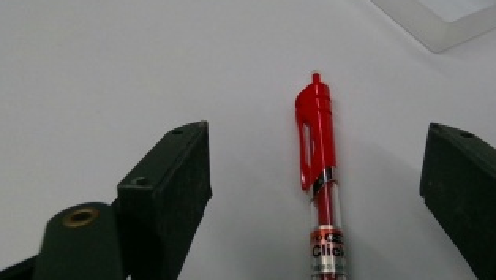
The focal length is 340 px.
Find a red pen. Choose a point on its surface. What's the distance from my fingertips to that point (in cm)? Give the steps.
Where the fingertips would meet: pixel (309, 138), depth ≈ 11.2 cm
Red pen: pixel (313, 125), depth ≈ 14.4 cm
Ahead = object depth − fingertip depth = 14.4 − 11.2 = 3.2 cm
Right of the fingertips ≈ 0.4 cm
Down from the fingertips ≈ -0.3 cm
Distance = √(ahead² + right² + down²) = √(3.2² + 0.4² + (-0.3)²) = 3.2 cm
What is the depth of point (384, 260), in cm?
12.0
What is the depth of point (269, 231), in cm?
12.7
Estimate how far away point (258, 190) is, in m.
0.138
